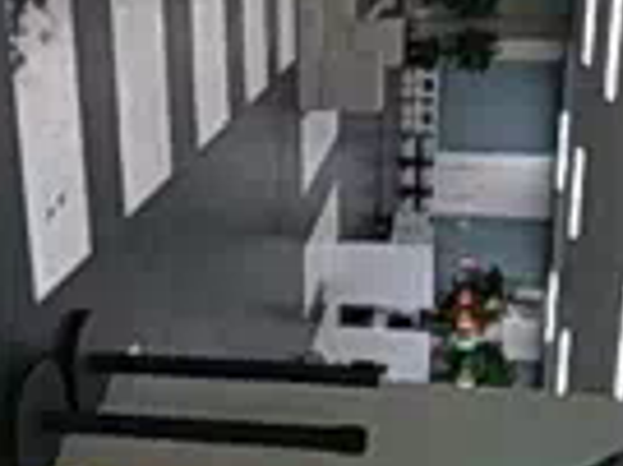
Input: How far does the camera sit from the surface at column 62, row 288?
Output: 283 centimeters
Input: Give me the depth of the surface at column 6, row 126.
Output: 243 centimeters
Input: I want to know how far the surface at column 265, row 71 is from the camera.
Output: 558 centimeters
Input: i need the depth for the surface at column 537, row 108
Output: 1421 centimeters
